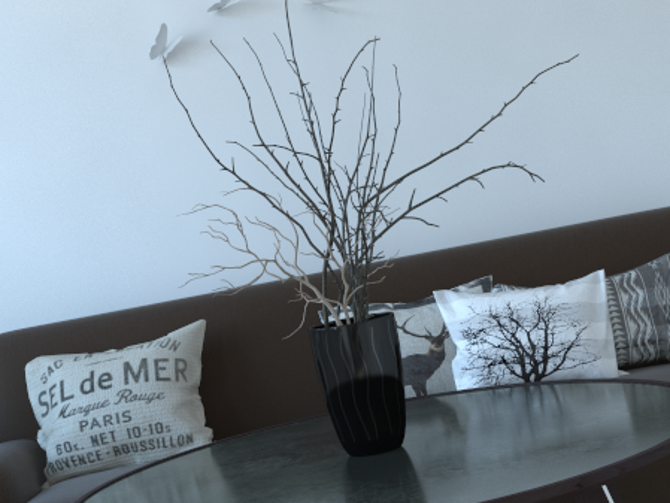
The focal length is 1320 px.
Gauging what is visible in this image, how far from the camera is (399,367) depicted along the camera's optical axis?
2.65 meters

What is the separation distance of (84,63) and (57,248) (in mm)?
560

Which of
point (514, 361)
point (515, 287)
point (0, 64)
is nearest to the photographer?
point (514, 361)

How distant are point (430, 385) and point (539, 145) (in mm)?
909

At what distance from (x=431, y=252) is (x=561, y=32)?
0.79m

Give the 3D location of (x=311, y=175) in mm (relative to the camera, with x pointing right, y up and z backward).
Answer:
(-72, 228, -3962)

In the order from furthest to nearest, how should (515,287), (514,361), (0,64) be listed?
(0,64) → (515,287) → (514,361)

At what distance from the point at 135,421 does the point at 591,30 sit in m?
1.77

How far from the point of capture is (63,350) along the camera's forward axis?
3.72 metres

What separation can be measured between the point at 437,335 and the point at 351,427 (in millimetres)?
879

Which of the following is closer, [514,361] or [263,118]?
[514,361]

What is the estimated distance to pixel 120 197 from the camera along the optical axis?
3.96 meters

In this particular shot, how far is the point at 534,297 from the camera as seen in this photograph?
3.44m

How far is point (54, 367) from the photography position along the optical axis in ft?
11.8

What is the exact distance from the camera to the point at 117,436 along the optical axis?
3.46 m

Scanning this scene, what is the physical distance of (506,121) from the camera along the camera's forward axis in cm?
396

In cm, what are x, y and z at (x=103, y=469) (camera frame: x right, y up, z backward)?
(-61, -57, -347)

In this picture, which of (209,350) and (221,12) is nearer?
(209,350)

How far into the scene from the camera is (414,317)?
350 cm

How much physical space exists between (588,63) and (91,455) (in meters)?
1.85

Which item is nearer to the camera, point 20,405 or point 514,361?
point 514,361

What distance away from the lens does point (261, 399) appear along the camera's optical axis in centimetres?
368

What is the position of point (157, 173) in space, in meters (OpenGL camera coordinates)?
(-0.53, 0.23, -3.96)
